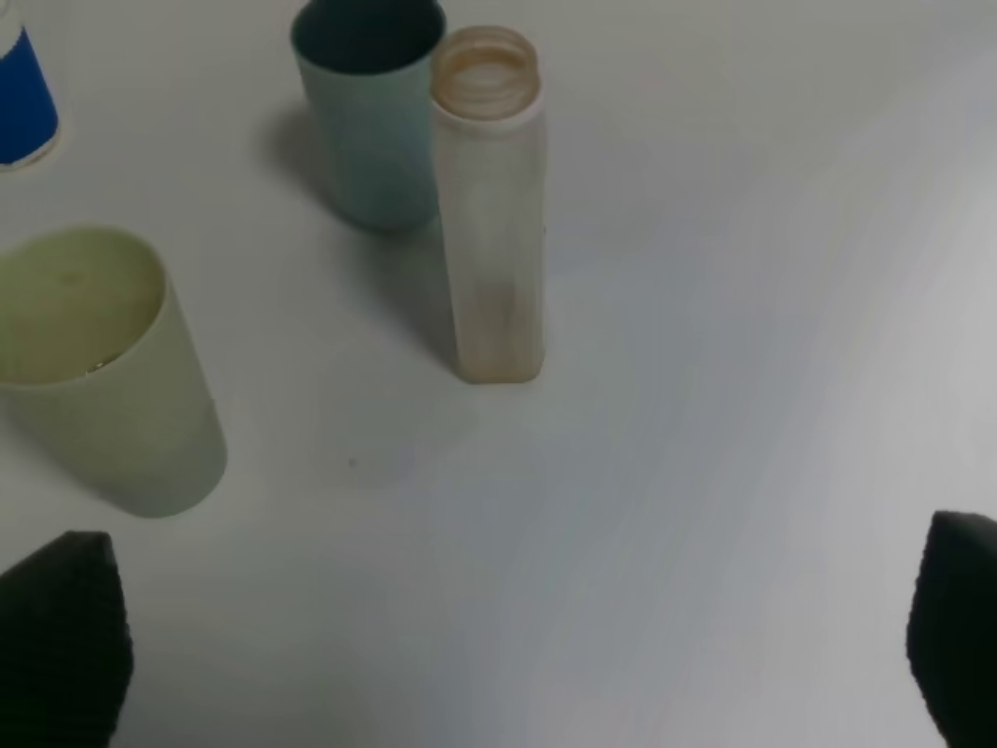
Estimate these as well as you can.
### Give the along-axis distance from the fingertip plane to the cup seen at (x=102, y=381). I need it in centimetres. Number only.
17.2

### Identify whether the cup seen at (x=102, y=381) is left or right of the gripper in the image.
left

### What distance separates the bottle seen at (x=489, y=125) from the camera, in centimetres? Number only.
30.7

